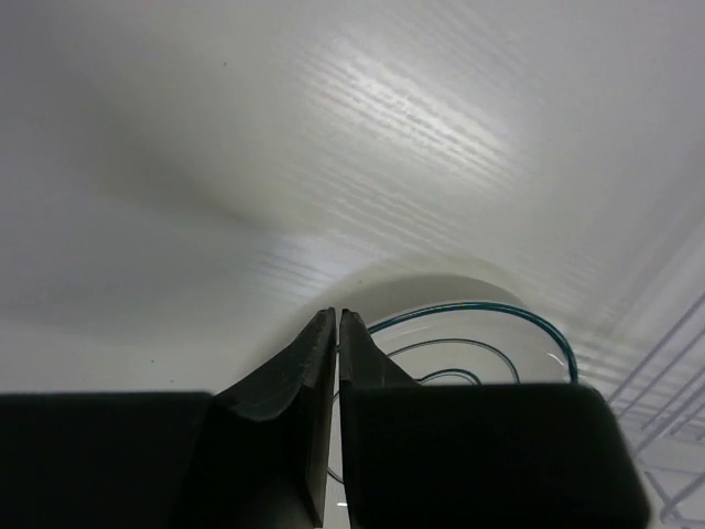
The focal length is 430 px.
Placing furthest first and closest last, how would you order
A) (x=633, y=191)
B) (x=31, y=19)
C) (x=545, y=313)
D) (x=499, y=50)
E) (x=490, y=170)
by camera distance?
(x=545, y=313), (x=633, y=191), (x=490, y=170), (x=499, y=50), (x=31, y=19)

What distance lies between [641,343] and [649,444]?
113 mm

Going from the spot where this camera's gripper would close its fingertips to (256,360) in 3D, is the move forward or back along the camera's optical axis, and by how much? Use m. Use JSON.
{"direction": "forward", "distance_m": 0.042}

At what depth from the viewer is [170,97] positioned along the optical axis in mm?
134

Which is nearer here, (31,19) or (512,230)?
(31,19)

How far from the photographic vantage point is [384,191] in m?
0.166

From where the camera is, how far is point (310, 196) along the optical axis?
6.28 inches

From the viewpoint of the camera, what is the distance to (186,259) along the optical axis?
16.1 centimetres

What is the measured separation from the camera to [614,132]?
0.579ft

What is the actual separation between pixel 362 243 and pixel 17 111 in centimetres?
11.9

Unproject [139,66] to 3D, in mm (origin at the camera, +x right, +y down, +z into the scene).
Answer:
(-65, -60, 128)

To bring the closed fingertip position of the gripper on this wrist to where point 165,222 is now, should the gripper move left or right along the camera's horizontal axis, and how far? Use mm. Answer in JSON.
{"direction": "left", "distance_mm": 61}

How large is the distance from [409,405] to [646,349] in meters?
0.285

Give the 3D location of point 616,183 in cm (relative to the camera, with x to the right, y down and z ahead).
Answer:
(11.4, -3.6, 18.8)

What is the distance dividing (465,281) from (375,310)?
4.3cm

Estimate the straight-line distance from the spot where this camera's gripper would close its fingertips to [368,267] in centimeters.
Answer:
3.8

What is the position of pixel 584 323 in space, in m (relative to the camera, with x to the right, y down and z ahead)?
(0.123, 0.031, 0.232)

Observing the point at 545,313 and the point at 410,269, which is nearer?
the point at 410,269

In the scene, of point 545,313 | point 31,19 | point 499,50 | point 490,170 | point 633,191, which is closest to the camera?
point 31,19

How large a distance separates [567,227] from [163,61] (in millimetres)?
174

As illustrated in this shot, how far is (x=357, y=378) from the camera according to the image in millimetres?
85

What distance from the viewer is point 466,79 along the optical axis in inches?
5.99

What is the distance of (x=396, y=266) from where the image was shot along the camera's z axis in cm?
18.4

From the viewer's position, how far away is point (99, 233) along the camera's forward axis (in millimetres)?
149

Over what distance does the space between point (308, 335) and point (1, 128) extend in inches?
4.37

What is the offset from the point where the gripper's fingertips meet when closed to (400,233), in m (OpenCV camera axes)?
(0.025, -0.032, 0.027)
